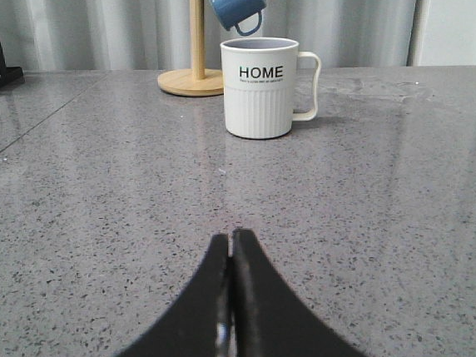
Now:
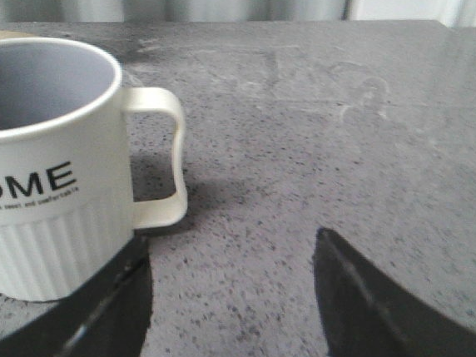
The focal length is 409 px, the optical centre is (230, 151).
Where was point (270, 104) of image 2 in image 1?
[357, 95]
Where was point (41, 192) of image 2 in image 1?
[272, 77]
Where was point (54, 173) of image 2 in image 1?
[277, 69]
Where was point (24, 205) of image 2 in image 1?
[265, 81]
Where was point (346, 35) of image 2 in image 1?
[409, 71]
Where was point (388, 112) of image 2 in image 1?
[432, 98]
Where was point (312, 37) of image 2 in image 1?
[385, 73]
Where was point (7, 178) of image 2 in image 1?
[263, 68]
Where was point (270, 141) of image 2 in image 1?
[357, 106]
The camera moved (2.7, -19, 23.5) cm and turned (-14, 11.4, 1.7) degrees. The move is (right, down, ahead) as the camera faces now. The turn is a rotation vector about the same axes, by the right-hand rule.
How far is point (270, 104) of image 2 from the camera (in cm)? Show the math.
In image 1: (357, 95)
Lens distortion: small
Without the rotation = (357, 95) rotated by (14, -11.4, -1.7) degrees = (274, -11)
Shift in y = -11 - 104 = -115 px
Pixels from centre = -11 - 151 = -162 px
Depth = (focal length * move down - pixels from centre * move ahead) / shift = (409 * (-19) - (-162) * 23.5) / (-115) = (-7771 - (-3807)) / (-115) = -3964 / (-115) = 34.5 cm
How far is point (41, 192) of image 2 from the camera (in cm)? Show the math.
In image 1: (272, 77)
Lens distortion: small
Without the rotation = (272, 77) rotated by (14, -11.4, -1.7) degrees = (186, -34)
Shift in y = -34 - 192 = -226 px
Pixels from centre = -34 - 151 = -185 px
Depth = (focal length * move down - pixels from centre * move ahead) / shift = (409 * (-19) - (-185) * 23.5) / (-226) = (-7771 - (-4347.5)) / (-226) = -3423.5 / (-226) = 15.1 cm
